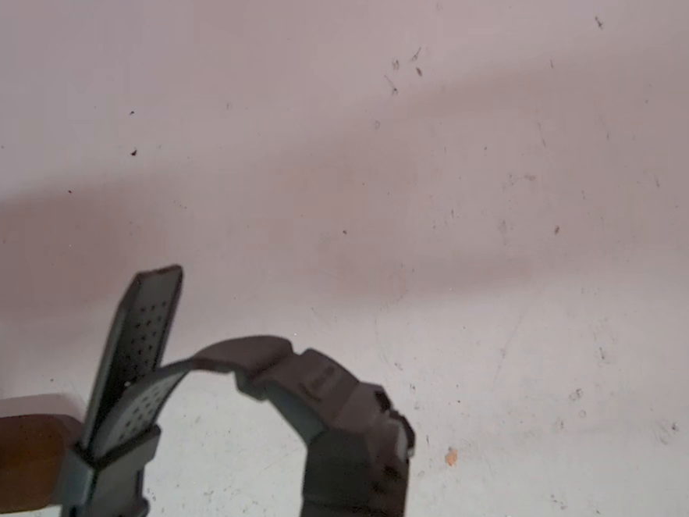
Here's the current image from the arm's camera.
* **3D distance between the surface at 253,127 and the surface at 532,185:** 16.5 cm
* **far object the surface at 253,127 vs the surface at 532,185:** The surface at 253,127
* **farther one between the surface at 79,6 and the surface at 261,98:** The surface at 79,6
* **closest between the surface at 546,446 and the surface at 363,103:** The surface at 546,446
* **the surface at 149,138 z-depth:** 33.6 cm
